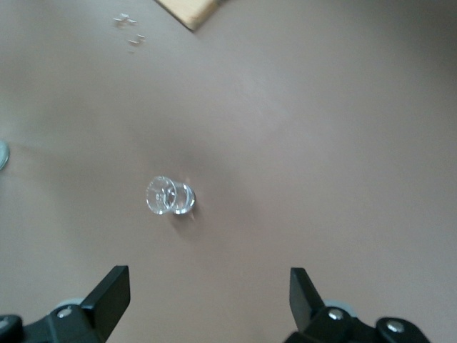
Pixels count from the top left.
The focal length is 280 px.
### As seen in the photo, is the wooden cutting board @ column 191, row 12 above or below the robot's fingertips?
Above.

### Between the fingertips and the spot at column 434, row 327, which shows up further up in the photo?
The fingertips.

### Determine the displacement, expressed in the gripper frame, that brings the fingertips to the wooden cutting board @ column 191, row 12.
Left by 5.1 cm, up by 28.9 cm and forward by 32.6 cm.

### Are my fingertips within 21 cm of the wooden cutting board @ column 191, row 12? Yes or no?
No.

